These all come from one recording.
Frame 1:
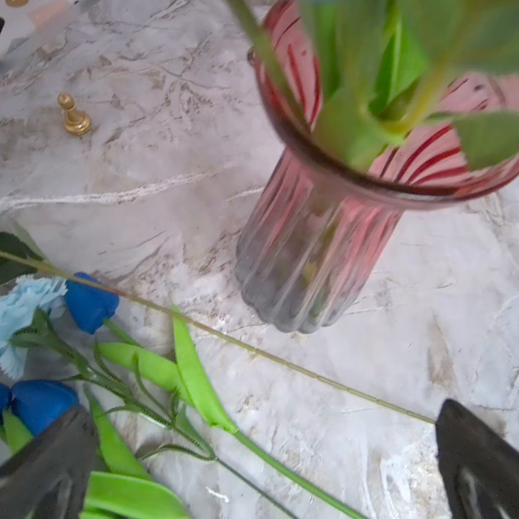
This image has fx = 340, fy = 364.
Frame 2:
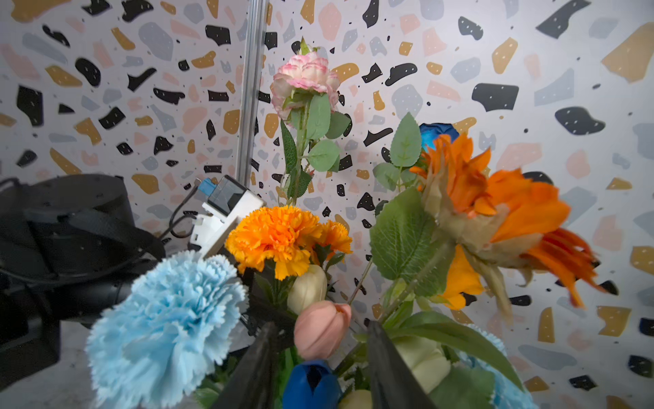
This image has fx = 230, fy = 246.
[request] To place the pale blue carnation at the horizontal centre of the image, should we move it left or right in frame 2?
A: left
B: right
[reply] B
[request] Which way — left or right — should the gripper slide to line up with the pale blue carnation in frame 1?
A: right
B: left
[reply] B
